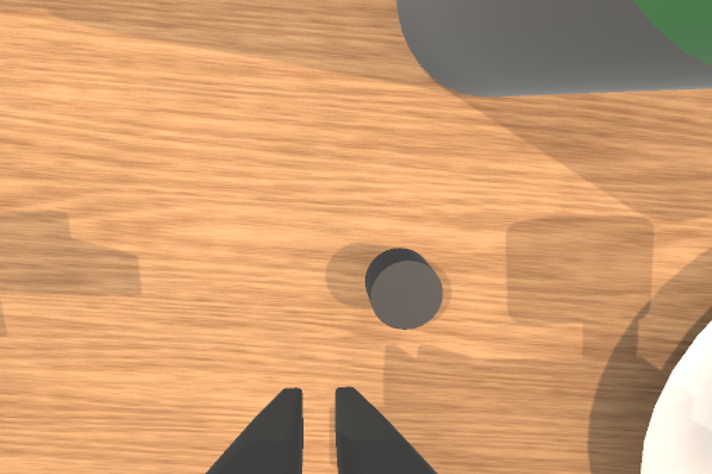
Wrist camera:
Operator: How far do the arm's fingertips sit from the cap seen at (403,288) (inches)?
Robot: 2.5 in
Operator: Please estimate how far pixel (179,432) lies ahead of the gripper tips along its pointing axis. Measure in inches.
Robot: 2.9 in
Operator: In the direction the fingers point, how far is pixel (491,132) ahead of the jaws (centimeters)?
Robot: 7.5 cm
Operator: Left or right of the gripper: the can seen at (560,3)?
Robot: right
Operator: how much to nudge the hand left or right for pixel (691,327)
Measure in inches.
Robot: 4.9 in right
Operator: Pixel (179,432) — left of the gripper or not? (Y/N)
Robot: Y
